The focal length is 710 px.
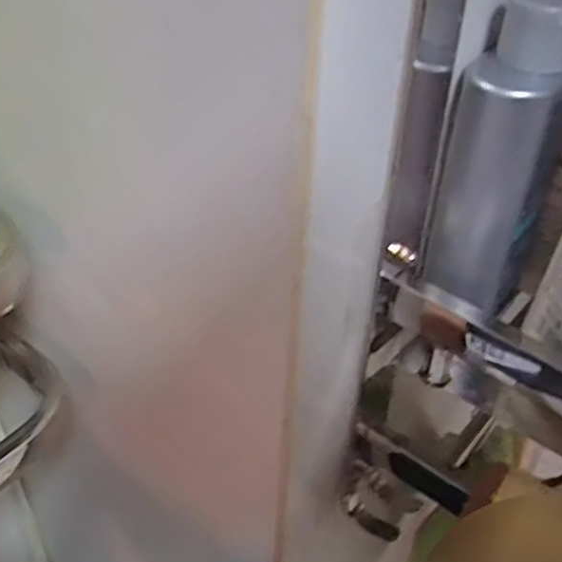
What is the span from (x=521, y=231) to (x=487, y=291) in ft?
0.095

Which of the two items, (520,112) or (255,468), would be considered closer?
(520,112)

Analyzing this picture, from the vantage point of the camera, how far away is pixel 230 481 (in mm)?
343

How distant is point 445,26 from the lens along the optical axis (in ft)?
0.857

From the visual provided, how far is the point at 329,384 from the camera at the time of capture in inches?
11.54

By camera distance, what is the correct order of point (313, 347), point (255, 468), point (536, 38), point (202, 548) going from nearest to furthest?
point (536, 38), point (313, 347), point (255, 468), point (202, 548)

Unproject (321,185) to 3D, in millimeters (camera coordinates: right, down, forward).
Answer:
(14, -34, 254)

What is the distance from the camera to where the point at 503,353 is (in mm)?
276

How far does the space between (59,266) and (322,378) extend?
5.52 inches

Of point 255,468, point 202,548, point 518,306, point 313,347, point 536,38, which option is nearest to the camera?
point 536,38

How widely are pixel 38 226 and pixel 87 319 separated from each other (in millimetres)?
50

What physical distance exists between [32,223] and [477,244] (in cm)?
20.2

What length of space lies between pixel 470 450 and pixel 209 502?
137 mm

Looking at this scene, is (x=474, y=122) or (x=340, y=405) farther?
(x=340, y=405)

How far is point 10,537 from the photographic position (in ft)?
1.978

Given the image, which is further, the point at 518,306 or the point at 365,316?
the point at 518,306

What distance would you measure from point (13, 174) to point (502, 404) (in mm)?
236

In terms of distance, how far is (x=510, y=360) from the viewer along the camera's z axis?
27.5 centimetres

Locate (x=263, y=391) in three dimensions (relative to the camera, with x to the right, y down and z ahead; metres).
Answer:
(-0.007, 0.044, 0.285)

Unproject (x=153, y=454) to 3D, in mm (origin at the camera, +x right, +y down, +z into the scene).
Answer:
(-68, 93, 385)

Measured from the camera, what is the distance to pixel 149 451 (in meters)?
0.387

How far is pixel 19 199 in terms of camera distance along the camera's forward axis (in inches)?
13.13

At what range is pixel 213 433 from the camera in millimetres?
330
